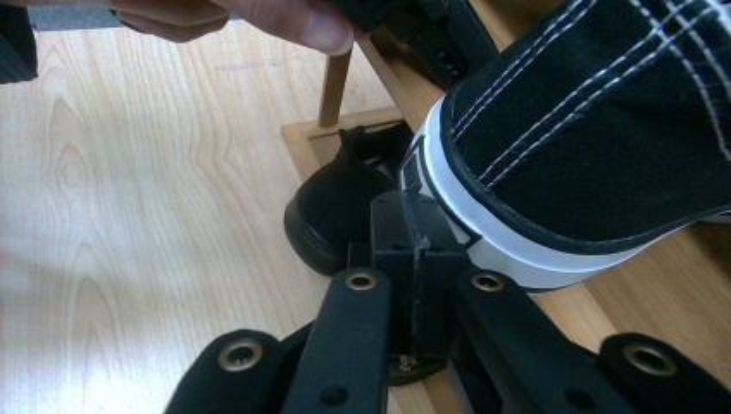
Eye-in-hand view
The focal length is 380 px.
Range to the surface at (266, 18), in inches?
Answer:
4.7 inches
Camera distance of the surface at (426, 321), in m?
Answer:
0.081 meters
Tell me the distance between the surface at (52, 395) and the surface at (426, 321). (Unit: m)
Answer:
0.270 meters
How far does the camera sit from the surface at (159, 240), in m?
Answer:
0.293 meters
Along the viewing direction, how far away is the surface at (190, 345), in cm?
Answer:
26.1 centimeters
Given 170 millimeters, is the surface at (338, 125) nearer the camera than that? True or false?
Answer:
false
